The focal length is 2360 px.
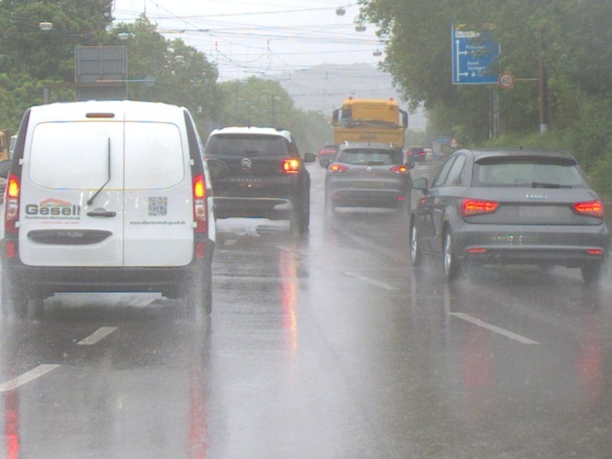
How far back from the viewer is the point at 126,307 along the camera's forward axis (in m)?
18.5

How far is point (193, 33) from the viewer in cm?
1855

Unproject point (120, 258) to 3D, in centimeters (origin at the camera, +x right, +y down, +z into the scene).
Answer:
(-145, 22, 1839)

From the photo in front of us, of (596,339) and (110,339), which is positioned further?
(596,339)

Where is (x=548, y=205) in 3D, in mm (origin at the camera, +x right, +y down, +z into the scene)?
(2415, -242, 23546)

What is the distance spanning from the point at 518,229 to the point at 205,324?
20.0ft

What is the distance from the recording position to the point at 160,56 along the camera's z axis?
18537 millimetres

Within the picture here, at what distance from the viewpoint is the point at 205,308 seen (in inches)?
728

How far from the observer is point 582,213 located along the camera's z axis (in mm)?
23763

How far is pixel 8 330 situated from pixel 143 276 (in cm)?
180

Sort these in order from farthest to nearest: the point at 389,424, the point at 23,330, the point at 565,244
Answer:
the point at 565,244 → the point at 23,330 → the point at 389,424

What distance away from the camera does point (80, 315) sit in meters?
18.5

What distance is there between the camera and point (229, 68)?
726 inches

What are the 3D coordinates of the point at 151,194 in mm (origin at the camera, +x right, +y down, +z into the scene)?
(-1213, -269, 18504)

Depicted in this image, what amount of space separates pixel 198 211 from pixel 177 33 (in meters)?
1.40

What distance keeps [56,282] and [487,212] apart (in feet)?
21.9

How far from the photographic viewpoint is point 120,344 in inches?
735

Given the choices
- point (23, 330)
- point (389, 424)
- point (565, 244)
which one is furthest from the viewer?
point (565, 244)

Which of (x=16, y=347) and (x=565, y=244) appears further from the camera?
(x=565, y=244)

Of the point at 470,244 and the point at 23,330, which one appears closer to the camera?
the point at 23,330

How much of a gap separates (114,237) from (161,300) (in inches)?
24.5

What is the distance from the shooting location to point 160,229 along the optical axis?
60.7 ft

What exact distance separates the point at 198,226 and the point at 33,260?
132cm
